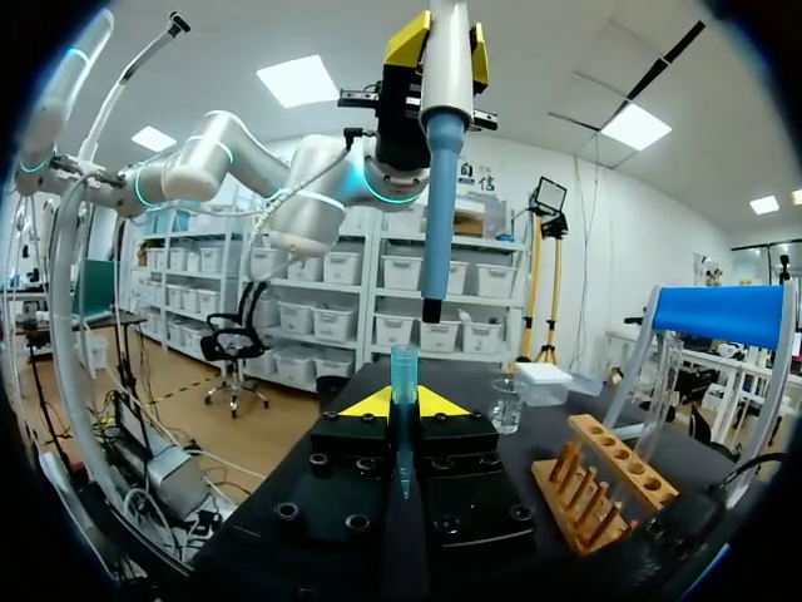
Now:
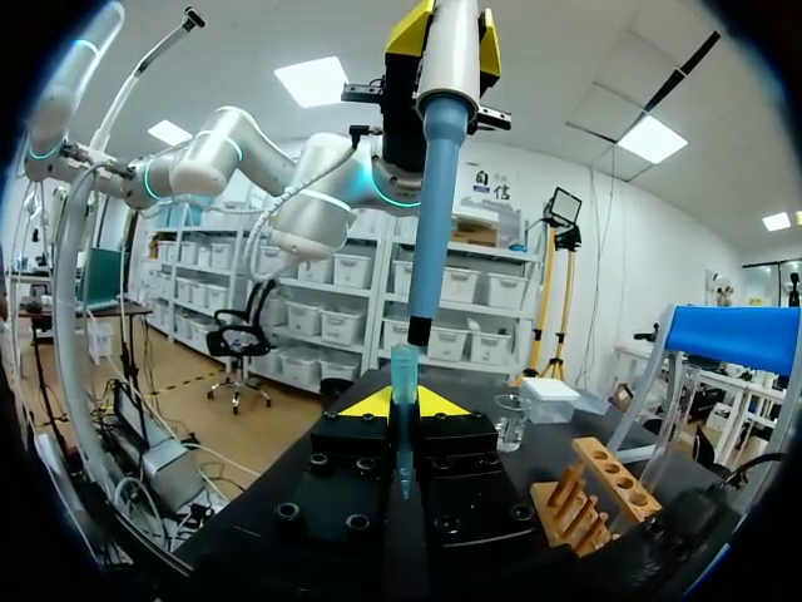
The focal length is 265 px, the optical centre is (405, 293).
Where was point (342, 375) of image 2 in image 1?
[337, 372]
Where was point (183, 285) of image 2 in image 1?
[174, 291]
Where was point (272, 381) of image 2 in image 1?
[268, 383]
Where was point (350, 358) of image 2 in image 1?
[344, 354]
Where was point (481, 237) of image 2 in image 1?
[468, 228]
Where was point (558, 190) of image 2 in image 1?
[542, 179]
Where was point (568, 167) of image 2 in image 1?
[552, 156]
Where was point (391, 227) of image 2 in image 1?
[378, 223]
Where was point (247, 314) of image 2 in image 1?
[239, 316]
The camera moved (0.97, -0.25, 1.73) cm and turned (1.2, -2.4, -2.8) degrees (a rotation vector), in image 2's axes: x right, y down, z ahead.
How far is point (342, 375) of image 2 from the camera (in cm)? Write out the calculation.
Same point in image 1: (337, 372)
Lens distortion: small
Without the rotation = (337, 372) rotated by (-1.2, 2.4, 2.8) degrees = (344, 374)
Disparity in x = 344 - 342 = 2 px, too small to triangulate
Depth by eye ≈ 194.4 cm
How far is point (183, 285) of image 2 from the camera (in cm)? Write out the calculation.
Same point in image 1: (174, 291)
Lens distortion: too large to triangulate
Depth by eye ≈ 219.4 cm
